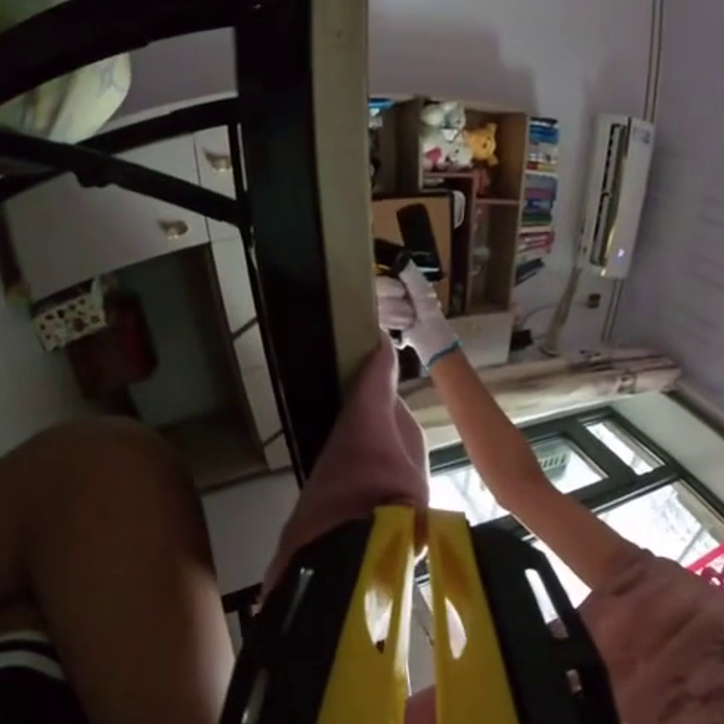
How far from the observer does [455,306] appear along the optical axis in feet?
5.95

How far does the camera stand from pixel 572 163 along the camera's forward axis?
1731 millimetres

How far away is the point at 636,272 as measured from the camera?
2041 millimetres

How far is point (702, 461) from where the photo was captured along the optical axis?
5.228ft

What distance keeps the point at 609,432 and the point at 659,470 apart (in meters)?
0.36

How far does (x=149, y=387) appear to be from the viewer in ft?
5.50

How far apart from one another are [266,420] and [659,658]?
132.5cm

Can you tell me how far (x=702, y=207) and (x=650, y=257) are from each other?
42.1 centimetres

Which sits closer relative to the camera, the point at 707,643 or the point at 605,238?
the point at 707,643

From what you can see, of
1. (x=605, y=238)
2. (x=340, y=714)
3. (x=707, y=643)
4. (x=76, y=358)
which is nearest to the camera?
(x=340, y=714)

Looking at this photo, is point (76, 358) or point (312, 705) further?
point (76, 358)

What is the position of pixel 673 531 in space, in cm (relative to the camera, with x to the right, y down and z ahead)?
(151.3, 72.1, 151.4)

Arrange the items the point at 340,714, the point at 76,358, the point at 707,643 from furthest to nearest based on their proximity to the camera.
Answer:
the point at 76,358 → the point at 707,643 → the point at 340,714

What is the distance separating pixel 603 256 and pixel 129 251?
1984 mm

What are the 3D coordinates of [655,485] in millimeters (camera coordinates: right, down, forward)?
(1450, 520, 1651)

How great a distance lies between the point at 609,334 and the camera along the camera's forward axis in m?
2.28

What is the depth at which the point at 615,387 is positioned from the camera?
5.559 feet

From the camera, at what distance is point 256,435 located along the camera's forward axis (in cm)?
143.0

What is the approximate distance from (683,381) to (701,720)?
2.20 metres

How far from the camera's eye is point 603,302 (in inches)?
85.72

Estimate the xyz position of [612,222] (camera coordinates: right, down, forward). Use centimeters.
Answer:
(115.8, -77.2, 181.2)

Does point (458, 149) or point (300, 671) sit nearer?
point (300, 671)

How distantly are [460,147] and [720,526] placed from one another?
2069mm
